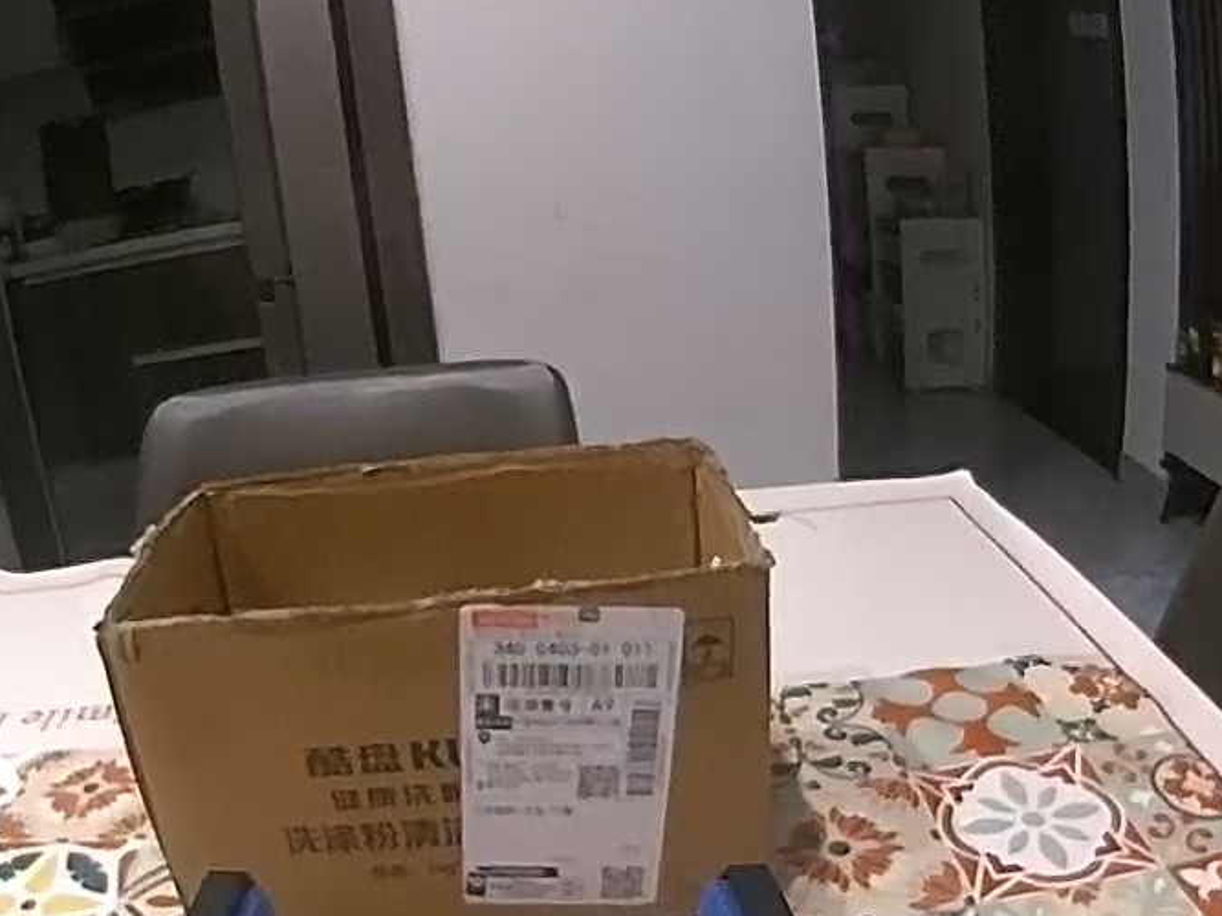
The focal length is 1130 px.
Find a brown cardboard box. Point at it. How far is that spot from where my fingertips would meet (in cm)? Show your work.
Where the fingertips would meet: pixel (491, 911), depth ~ 12.9 cm
Brown cardboard box: pixel (277, 638), depth ~ 37.4 cm
Ahead = object depth - fingertip depth = 37.4 - 12.9 = 24.5 cm
Right of the fingertips ~ -6.9 cm
Down from the fingertips ~ -2.4 cm
Straight-line distance = sqrt(ahead**2 + right**2 + down**2) = sqrt(24.5**2 + (-6.9)**2 + (-2.4)**2) = 25.6 cm
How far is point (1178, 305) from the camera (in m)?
2.23
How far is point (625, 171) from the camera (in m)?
1.50
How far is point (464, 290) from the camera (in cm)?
158.8
